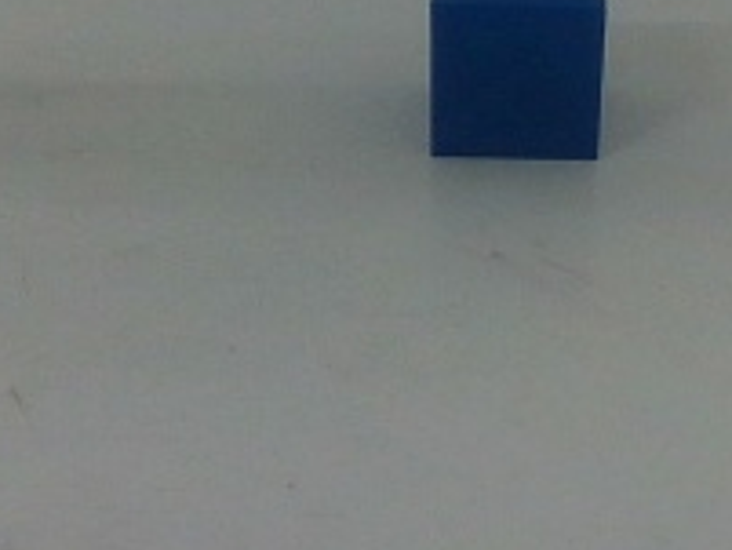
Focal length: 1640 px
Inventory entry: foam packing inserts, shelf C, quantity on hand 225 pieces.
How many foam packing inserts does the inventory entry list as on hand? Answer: 225 pieces
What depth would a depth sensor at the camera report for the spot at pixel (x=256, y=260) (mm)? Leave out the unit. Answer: 448
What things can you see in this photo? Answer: A blue block on a pale grey surface.
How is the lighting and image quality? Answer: Dim, with a soft, slightly grainy picture.
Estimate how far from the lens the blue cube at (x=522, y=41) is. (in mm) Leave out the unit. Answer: 469
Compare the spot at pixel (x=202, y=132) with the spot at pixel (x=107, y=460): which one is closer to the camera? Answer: spot at pixel (x=107, y=460)
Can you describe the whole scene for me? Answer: A dark blue block sits near the top of the view, right of centre, and its upper part is cut off by the frame. The rest of the view is a plain greyish-white surface with a few small marks and specks.
